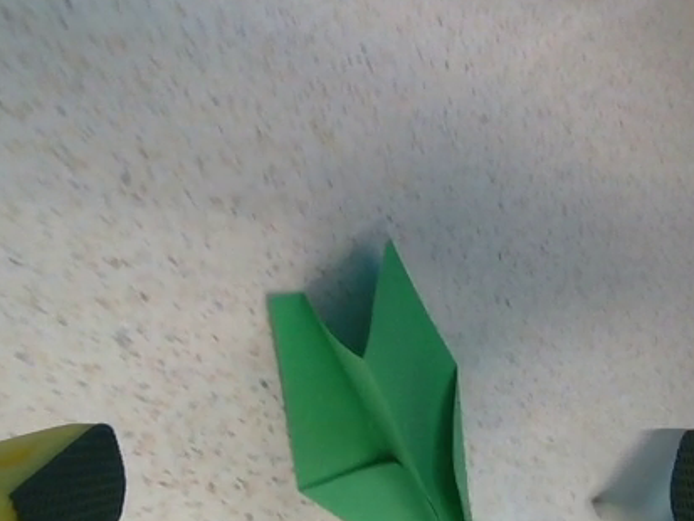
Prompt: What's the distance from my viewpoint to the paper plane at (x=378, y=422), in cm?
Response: 35.5 centimeters

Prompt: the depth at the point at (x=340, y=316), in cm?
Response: 36.0 centimeters

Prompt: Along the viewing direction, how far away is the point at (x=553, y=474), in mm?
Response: 447 millimeters

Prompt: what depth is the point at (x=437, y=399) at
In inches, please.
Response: 14.9 inches

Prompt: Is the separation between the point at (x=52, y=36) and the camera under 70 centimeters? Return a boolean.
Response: true

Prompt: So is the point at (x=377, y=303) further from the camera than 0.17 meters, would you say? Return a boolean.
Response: true

